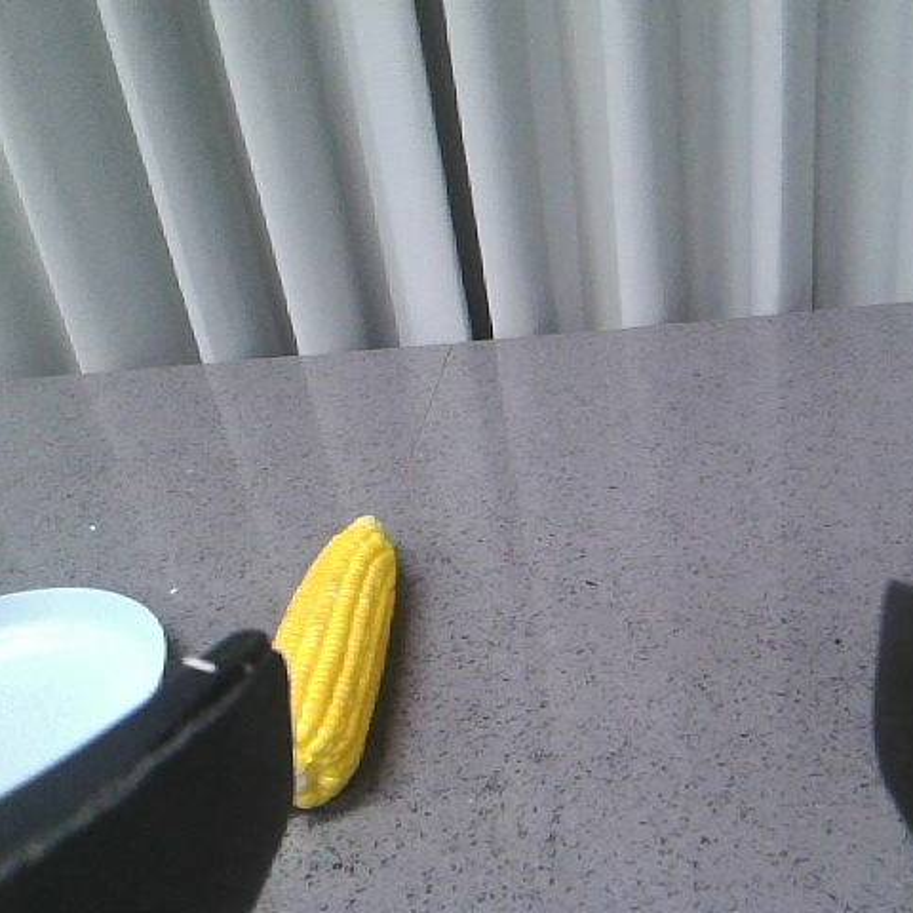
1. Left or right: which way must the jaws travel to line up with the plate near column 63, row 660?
Left.
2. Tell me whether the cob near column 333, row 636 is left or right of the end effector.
Left.
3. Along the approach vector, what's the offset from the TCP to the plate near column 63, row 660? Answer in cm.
Approx. 29.9 cm.
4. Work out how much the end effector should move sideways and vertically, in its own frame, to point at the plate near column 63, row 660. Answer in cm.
25.6 cm to the left, 19.8 cm down.
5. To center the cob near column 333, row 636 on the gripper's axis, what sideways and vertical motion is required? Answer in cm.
10.5 cm to the left, 14.9 cm down.
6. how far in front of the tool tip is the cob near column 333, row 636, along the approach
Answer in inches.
Approx. 9.6 in.
